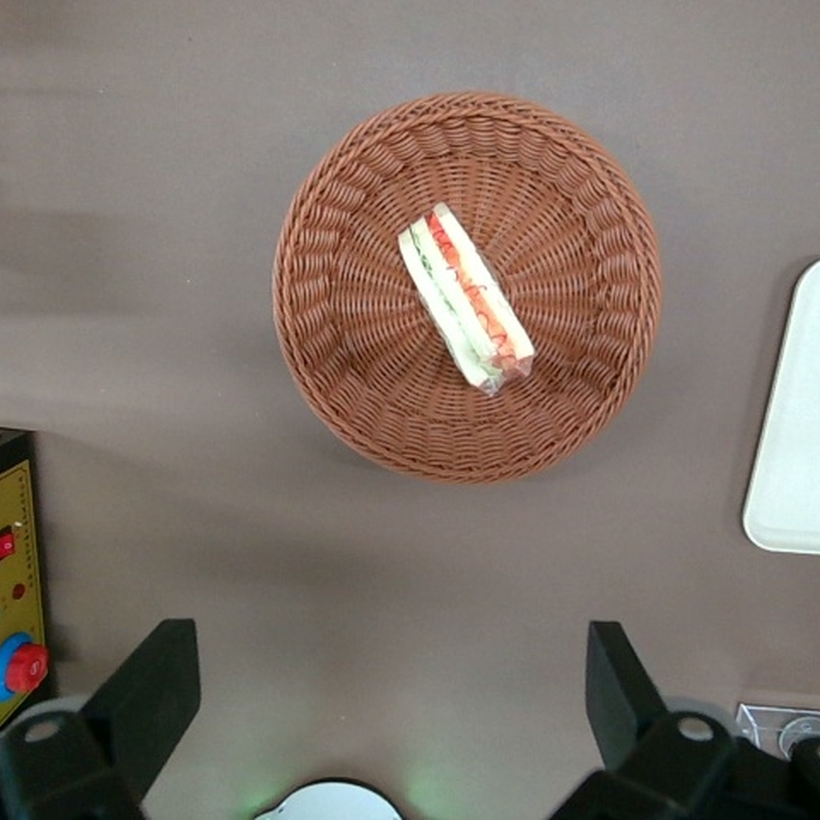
Please estimate the fingertips' distance from the basket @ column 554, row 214. Answer in cm. Answer in JSON. Answer: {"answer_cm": 42.9}
